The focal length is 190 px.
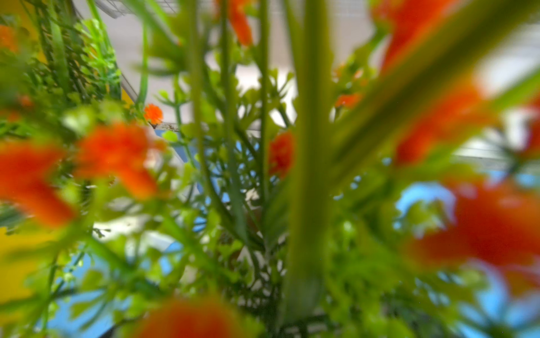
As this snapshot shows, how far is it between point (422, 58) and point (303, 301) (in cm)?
8.1

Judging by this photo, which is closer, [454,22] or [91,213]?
[454,22]

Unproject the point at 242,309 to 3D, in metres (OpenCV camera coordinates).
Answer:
(-0.014, 0.062, 0.088)

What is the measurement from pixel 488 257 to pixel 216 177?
0.083 meters

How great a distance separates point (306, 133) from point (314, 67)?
0.051 feet

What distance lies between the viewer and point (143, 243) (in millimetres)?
69

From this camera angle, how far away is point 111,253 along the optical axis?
0.066 metres

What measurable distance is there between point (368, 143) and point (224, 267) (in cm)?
8.1

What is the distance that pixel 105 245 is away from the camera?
6.6 cm

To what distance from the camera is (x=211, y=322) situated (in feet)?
0.214

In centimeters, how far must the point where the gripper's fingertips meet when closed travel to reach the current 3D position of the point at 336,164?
7.1

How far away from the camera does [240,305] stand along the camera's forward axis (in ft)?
0.295

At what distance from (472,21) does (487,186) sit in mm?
33

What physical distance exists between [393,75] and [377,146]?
0.65 inches

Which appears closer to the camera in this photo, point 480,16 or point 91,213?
point 480,16

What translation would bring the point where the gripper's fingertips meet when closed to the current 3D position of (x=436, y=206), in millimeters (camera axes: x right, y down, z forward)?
(43, -41, -46)

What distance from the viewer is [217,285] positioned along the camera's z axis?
7.6 cm

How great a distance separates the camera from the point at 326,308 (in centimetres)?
6.0

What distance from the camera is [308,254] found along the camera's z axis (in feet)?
0.218

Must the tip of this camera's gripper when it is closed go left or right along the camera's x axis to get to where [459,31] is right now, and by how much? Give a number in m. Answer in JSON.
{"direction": "right", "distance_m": 0.040}

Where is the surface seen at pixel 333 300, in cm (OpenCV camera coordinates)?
(2.3, 4.6, 7.0)

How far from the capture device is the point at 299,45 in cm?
4.7

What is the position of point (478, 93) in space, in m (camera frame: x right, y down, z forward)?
(0.049, -0.016, 0.044)
